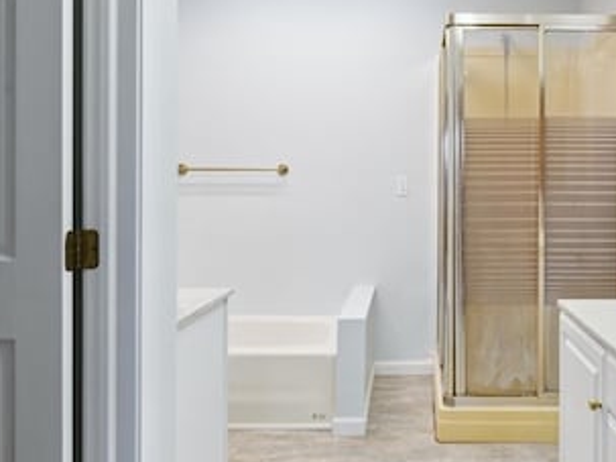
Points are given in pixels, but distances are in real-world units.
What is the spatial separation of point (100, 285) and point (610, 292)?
247 centimetres

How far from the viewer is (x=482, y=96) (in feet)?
10.4

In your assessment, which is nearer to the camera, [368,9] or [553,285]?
[553,285]

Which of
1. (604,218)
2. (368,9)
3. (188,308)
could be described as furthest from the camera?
(368,9)

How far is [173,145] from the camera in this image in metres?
1.86

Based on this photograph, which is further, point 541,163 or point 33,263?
point 541,163

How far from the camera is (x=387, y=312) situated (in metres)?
4.37

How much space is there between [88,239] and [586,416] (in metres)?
1.35

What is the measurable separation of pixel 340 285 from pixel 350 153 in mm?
861

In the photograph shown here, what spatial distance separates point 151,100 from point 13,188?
1.14 feet

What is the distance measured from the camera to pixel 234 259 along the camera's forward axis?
4.50 m

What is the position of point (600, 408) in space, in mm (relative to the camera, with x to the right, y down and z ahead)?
(755, 460, 1644)

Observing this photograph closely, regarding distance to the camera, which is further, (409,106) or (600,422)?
(409,106)

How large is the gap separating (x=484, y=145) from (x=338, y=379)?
136 cm

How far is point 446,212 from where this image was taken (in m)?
3.33

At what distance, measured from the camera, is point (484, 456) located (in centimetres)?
301

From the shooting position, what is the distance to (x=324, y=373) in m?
3.49

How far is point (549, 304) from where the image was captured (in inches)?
126

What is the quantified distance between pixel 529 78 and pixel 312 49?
1657 millimetres

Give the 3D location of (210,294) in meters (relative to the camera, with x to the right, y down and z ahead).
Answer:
(-0.32, 0.21, 2.43)

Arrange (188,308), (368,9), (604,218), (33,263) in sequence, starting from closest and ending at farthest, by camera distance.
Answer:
(33,263) < (188,308) < (604,218) < (368,9)

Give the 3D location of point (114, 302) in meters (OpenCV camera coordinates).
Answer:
(-0.41, 0.15, 1.60)

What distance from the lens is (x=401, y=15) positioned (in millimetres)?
4233
